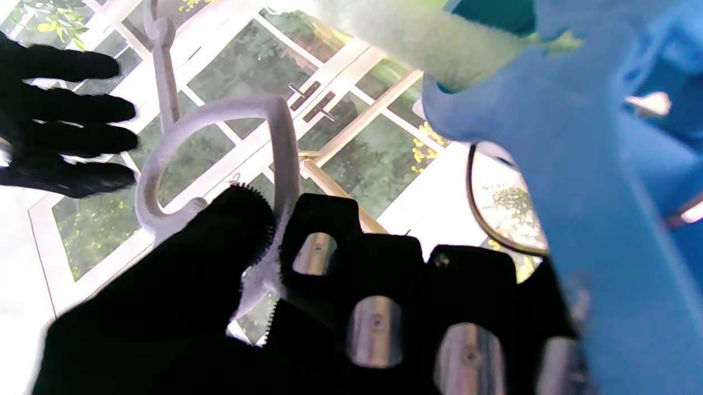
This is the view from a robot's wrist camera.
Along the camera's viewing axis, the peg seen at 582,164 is 6.4 centimetres out.
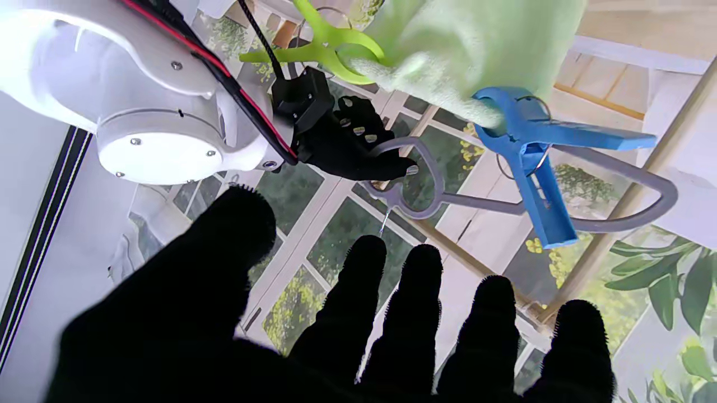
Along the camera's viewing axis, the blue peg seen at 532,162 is 24.0 centimetres out.
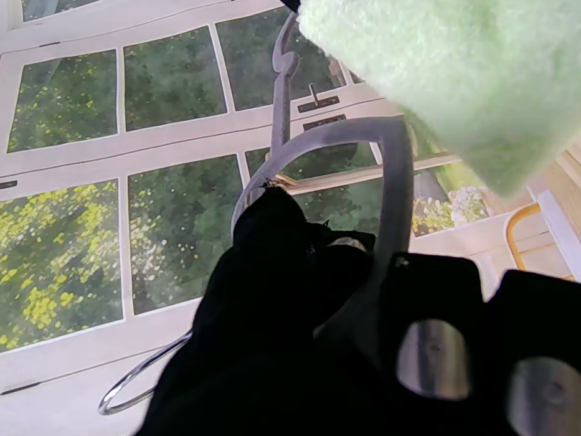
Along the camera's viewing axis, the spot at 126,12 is 71.4 centimetres out.
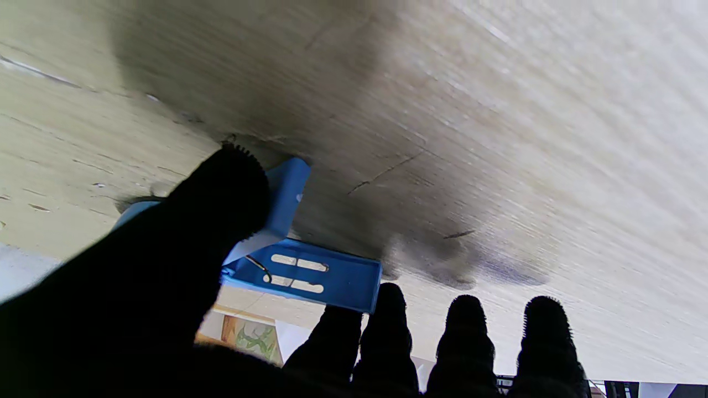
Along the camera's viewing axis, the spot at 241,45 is 7.0 centimetres out.
